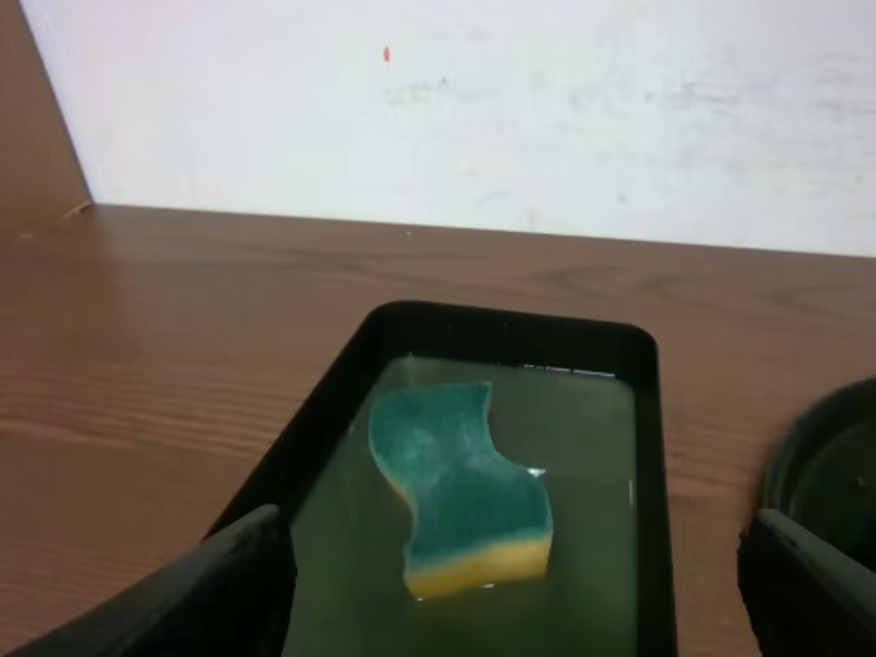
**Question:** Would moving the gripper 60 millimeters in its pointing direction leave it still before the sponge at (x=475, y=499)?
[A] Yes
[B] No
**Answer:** A

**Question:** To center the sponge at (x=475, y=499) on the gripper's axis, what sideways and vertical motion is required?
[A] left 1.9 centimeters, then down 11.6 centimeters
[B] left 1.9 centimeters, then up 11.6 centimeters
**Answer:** A

